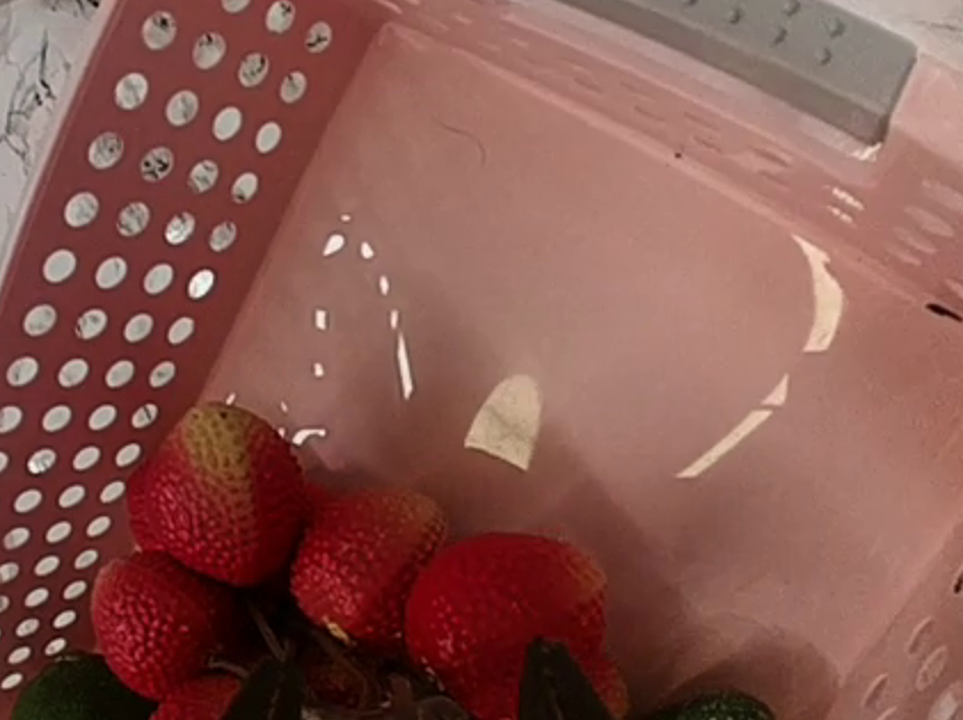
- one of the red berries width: 36 mm.
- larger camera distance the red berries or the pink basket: The pink basket.
